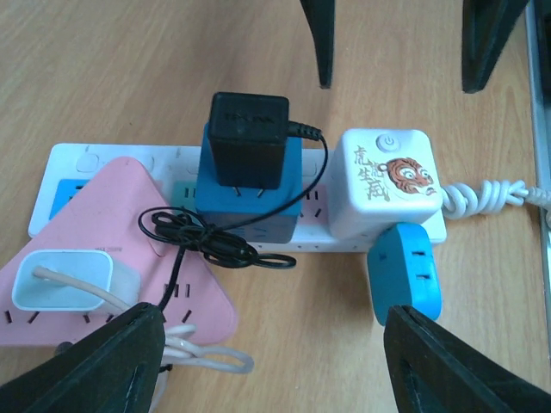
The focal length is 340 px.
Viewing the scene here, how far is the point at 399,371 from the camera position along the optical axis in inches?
3.29

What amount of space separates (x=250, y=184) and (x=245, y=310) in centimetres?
10.9

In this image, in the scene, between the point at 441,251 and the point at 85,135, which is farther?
the point at 85,135

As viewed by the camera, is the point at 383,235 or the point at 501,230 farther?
the point at 501,230

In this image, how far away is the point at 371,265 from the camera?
0.236 m

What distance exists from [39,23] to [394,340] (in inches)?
17.49

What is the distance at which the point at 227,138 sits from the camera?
14.4 cm

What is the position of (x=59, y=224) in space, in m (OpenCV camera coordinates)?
(-0.129, 0.013, 0.203)

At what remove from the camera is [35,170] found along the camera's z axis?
282 millimetres

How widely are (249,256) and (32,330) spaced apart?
127 mm

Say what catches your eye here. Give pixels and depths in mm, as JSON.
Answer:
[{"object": "blue cube", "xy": [250, 194], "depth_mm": 186}, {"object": "white charger", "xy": [65, 280], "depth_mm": 141}, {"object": "black plug", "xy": [248, 139], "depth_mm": 144}, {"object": "small blue adapter", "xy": [405, 271], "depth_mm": 181}, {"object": "pink triangular adapter", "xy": [120, 249], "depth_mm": 199}, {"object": "strip", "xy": [77, 159], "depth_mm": 254}]

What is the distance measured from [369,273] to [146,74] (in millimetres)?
278

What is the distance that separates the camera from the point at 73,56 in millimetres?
335

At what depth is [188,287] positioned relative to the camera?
0.637 ft

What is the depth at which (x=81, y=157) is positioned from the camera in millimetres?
255

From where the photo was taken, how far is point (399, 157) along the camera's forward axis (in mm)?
200

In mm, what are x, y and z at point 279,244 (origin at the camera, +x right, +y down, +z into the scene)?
(5, 29, 242)

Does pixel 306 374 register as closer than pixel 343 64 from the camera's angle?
Yes
